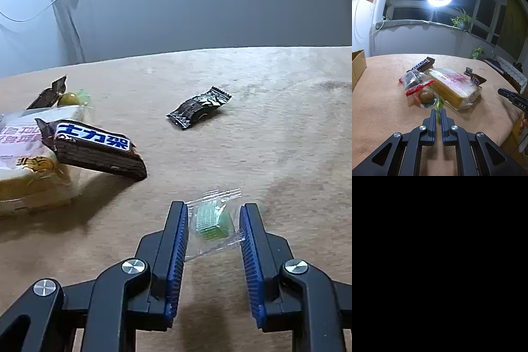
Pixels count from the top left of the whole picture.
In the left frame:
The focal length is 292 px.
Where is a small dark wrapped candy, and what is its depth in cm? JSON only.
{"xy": [199, 111], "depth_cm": 24.1}
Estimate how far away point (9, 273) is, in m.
0.128
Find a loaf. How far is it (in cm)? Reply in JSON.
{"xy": [20, 170], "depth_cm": 15.7}
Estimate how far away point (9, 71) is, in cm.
60.3
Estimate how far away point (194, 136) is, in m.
0.223
